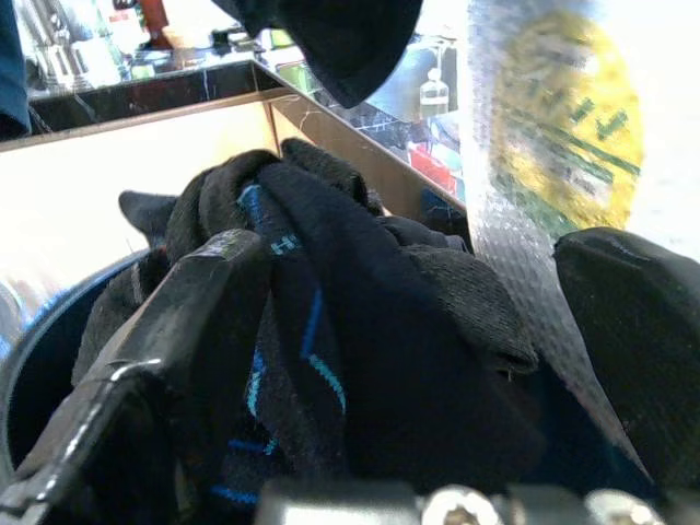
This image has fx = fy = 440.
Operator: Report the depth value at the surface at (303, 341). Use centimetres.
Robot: 10.9 cm
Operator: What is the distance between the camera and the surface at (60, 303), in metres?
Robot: 0.264 m
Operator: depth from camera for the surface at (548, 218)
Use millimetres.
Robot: 182 mm
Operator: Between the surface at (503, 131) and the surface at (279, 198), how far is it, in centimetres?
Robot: 12.1 cm
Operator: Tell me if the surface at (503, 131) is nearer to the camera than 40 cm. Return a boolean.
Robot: true
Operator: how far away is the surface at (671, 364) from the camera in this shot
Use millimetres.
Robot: 67 mm
